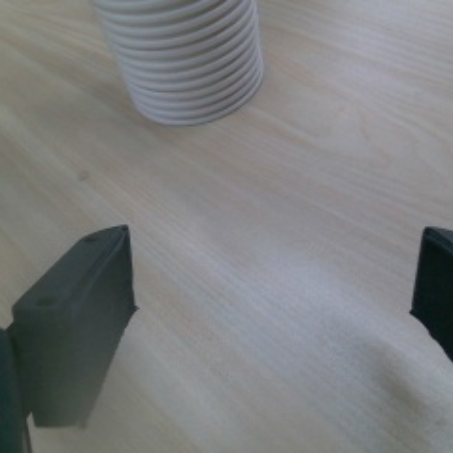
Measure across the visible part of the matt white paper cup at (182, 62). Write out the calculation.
Real span ≈ 6.7 cm
Edge pixels: (117, 62), (261, 62)
Span in the image = 261 - 117 = 144 px
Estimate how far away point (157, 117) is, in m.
0.21
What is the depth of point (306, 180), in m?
0.17
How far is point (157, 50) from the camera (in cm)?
17.1
